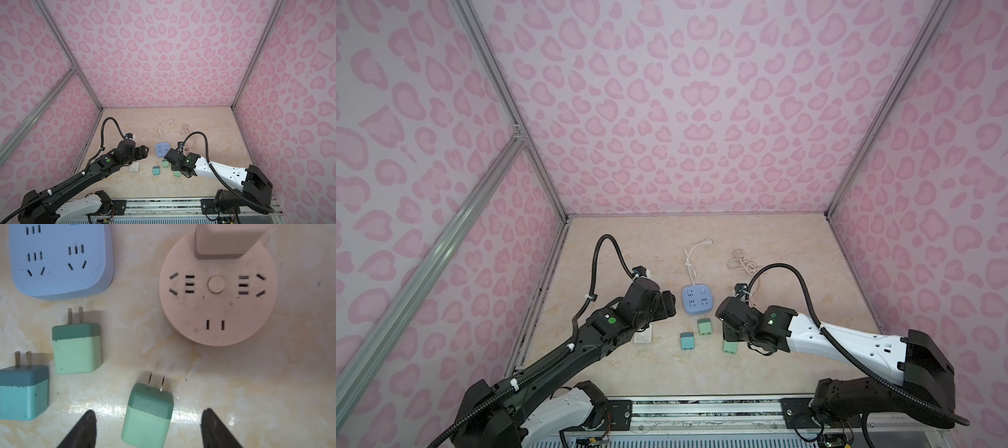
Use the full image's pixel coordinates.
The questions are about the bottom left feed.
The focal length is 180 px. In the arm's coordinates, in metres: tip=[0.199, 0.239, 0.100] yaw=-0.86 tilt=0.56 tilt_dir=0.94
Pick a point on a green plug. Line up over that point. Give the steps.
Green plug: at (146, 423)
Going straight down, the gripper lands at: (157, 379)
Error right in the picture: about -0.009 m
Error up in the picture: about -0.030 m
Picture right, in the arm's axes = (cos(yaw), sin(yaw)) = (cos(-0.86), sin(-0.86)) = (0.652, -0.758)
Picture up, in the arm's axes = (-sin(yaw), cos(yaw)) = (0.758, 0.652)
Move = error right * picture right + error up * picture up = -0.009 * (0.652, -0.758) + (-0.030) * (0.758, 0.652) = (-0.029, -0.013) m
New position = tip + move = (0.199, 0.239) + (-0.029, -0.013) = (0.170, 0.226) m
Distance to move = sqrt((-0.029)^2 + (-0.013)^2) = 0.032 m
Already lined up (within 0.02 m)? 0.032 >= 0.02, so no
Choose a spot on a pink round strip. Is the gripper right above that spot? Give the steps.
Pink round strip: at (218, 293)
Going straight down, the gripper lands at: (157, 379)
Error right in the picture: about 0.055 m
Error up in the picture: about 0.076 m
Picture right, in the arm's axes = (cos(yaw), sin(yaw)) = (cos(-0.86), sin(-0.86)) = (0.652, -0.758)
Picture up, in the arm's axes = (-sin(yaw), cos(yaw)) = (0.758, 0.652)
Move = error right * picture right + error up * picture up = 0.055 * (0.652, -0.758) + 0.076 * (0.758, 0.652) = (0.093, 0.008) m
New position = tip + move = (0.199, 0.239) + (0.093, 0.008) = (0.292, 0.247) m
Distance to move = sqrt(0.093^2 + 0.008^2) = 0.093 m
Lined up (within 0.02 m)? 0.093 >= 0.02, so no
